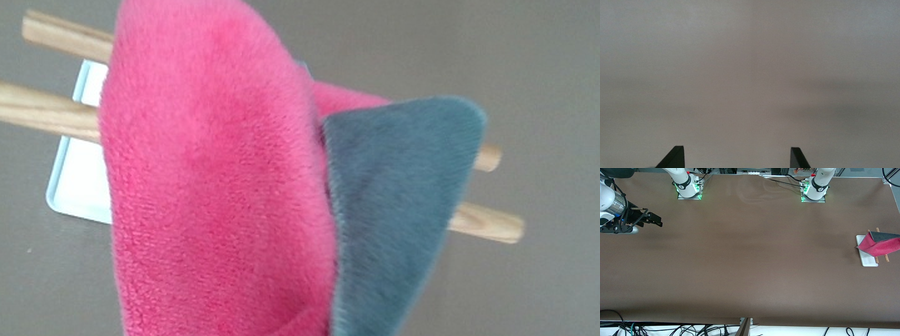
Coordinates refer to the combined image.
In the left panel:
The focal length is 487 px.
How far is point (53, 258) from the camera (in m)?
0.300
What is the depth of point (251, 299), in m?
0.158
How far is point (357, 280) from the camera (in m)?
0.140
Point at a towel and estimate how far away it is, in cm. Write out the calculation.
Location: (210, 203)
Endpoints: (109, 182), (403, 318)
Apparent span = √((403 - 109)² + (318 - 182)²) = 324 px
Actual span ≈ 10.6 cm
Depth = focal length · actual span / apparent span = 487 · 10.6 / 324 = 15.9 cm
